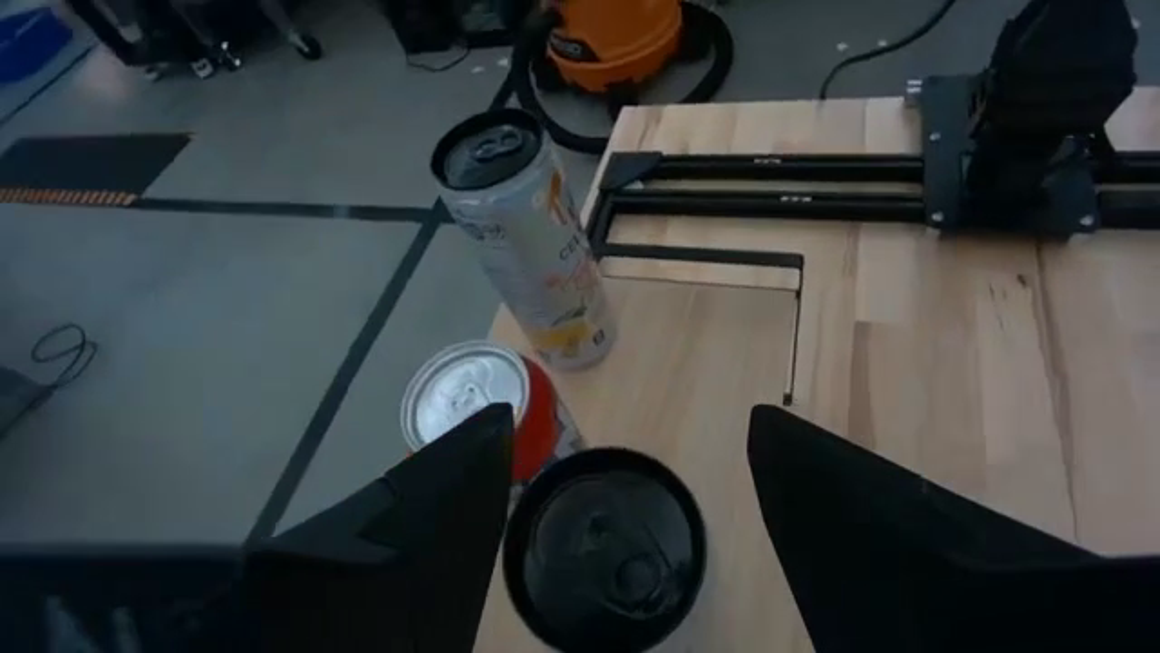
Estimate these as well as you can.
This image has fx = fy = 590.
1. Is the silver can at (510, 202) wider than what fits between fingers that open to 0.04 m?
yes
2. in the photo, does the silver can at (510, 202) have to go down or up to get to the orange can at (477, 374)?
down
